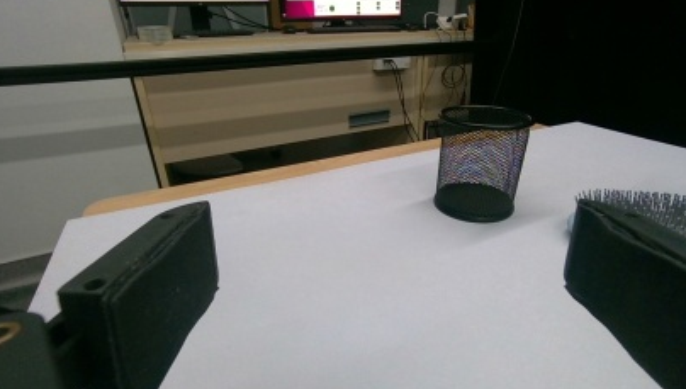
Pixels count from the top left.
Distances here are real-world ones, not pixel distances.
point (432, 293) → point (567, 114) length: 1.518 metres
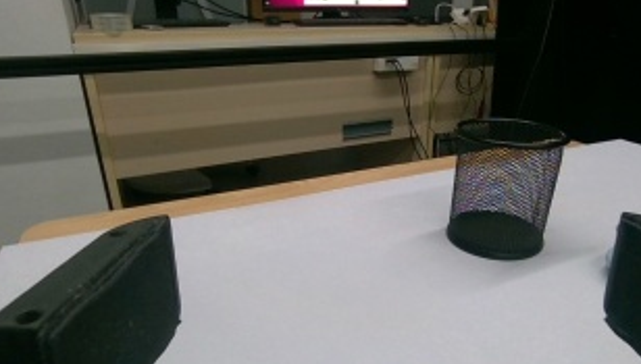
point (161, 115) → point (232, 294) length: 1.194 metres
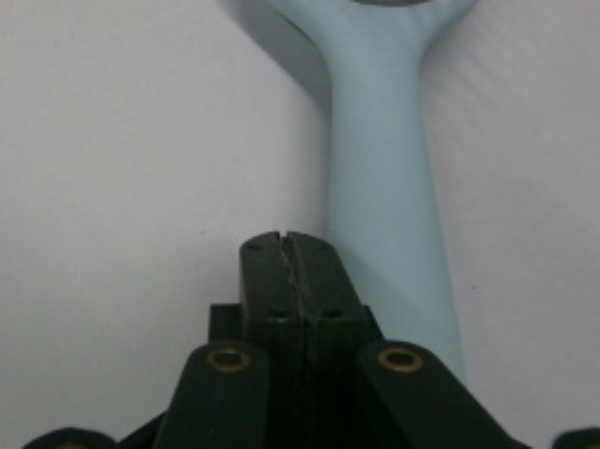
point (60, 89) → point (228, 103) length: 0.043 metres
